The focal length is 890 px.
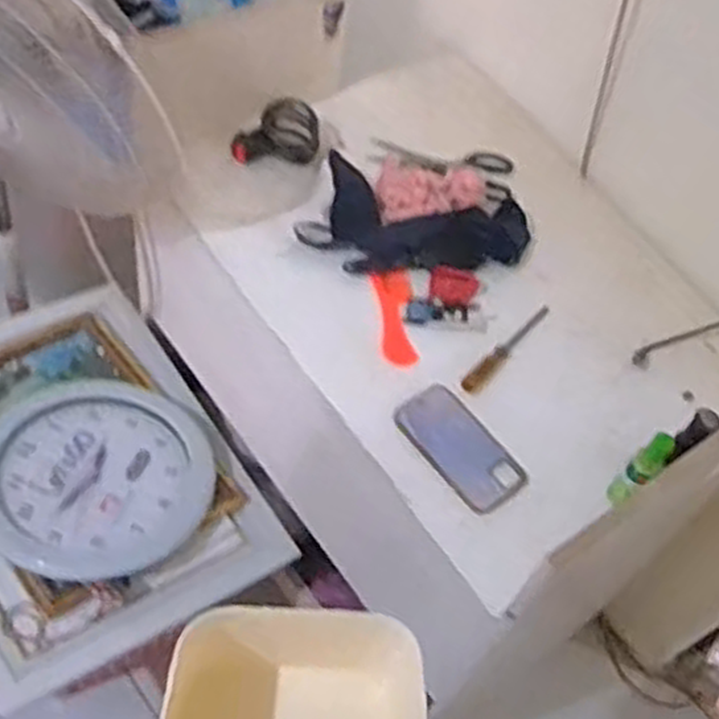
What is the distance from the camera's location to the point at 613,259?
116.0cm

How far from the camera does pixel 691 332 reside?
43.74 inches

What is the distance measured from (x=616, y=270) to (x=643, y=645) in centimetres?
78.6

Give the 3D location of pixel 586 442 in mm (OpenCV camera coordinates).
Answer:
(258, 94, 985)

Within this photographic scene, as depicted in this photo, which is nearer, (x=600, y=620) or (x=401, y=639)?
(x=401, y=639)

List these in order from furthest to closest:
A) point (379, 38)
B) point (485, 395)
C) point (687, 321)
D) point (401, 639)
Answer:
point (379, 38) > point (687, 321) > point (485, 395) > point (401, 639)

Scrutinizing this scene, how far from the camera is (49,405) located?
126.8cm

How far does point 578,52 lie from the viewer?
128.0 centimetres

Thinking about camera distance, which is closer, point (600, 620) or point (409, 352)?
point (409, 352)

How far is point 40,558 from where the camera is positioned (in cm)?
113.8

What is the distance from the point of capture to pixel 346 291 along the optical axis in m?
1.061

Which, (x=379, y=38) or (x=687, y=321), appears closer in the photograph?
(x=687, y=321)

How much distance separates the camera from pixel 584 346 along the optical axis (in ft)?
3.507

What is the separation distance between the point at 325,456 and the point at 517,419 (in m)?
0.289

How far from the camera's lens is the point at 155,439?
48.80 inches

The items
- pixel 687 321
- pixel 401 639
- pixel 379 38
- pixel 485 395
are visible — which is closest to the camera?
pixel 401 639

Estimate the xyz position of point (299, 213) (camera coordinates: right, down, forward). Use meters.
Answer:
(-0.069, -0.173, 1.113)

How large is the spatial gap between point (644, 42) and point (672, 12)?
53 millimetres

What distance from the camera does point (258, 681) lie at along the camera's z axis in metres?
0.535

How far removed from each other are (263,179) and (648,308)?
0.509m

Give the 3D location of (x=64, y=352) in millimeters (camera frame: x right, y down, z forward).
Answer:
(-416, -6, 1335)

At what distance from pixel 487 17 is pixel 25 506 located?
3.107ft

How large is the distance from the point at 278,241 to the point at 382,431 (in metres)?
0.275
